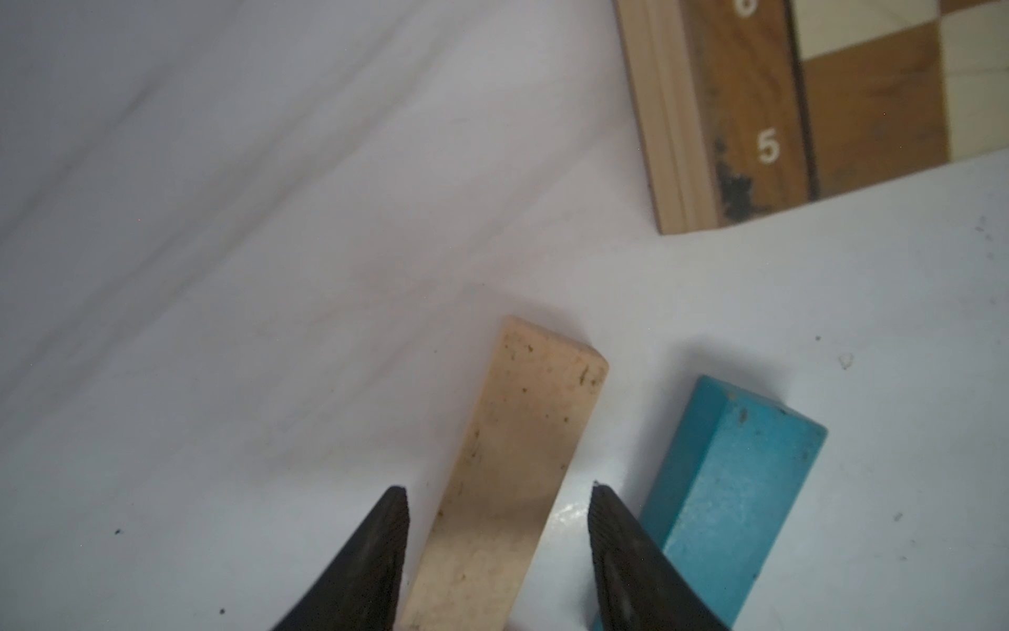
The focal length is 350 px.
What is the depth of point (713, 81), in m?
0.067
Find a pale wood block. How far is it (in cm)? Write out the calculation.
Location: (523, 436)
Edges: (452, 470), (552, 507)
Size in the image = sqrt((552 - 452)**2 + (507 - 470)**2) = 107 px
Real size ~ 2.9 cm
Depth = focal length * real size / size in the image = 350 * 2.9 / 107 = 9.5 cm
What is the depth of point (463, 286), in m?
0.102
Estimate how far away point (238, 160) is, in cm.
9.8
